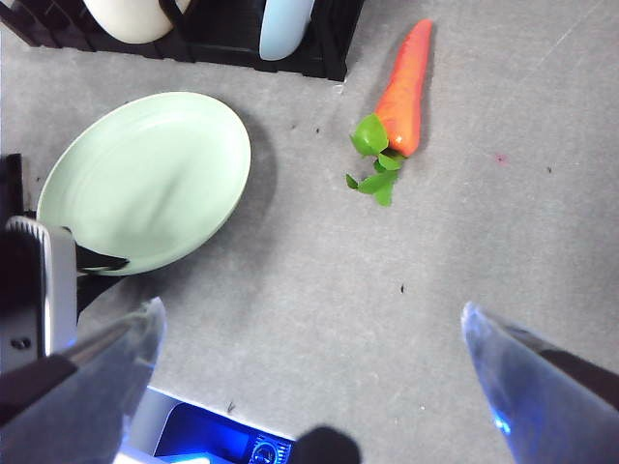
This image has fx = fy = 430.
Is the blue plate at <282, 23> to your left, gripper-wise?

Yes

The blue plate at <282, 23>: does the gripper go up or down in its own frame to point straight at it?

In the gripper frame, the vertical direction toward the blue plate at <282, 23> is up.

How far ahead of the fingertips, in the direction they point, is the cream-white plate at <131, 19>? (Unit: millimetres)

In the pointing direction, the distance still to close between the jaws and the cream-white plate at <131, 19> is 299 millimetres.

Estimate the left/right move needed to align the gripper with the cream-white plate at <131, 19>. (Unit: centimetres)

The off-center distance of the cream-white plate at <131, 19> from the gripper centerline is 15.8 centimetres left.

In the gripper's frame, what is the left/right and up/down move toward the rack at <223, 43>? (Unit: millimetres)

To center the rack at <223, 43> on the tool axis, the gripper moves 91 millimetres left and 88 millimetres up.

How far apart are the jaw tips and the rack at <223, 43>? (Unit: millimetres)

The gap between the jaw tips and the rack at <223, 43> is about 378 millimetres.

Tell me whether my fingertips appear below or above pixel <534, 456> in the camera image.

The fingertips appear above pixel <534, 456> in the camera image.

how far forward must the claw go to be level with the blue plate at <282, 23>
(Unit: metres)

In the pointing direction, the distance still to close between the jaws and the blue plate at <282, 23> is 0.231 metres.

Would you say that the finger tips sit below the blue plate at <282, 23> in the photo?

Yes.

